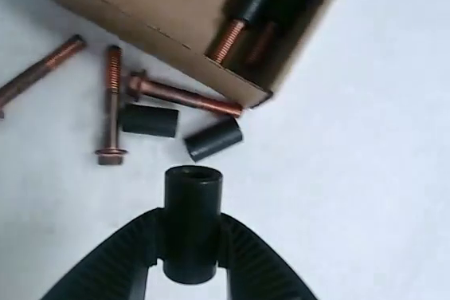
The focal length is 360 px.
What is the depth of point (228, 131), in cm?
21.8
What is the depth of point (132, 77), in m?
0.22
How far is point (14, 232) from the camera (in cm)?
22.8
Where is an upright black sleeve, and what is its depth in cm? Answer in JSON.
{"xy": [191, 210], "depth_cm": 12.1}
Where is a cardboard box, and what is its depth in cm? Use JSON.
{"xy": [170, 15], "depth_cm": 22.9}
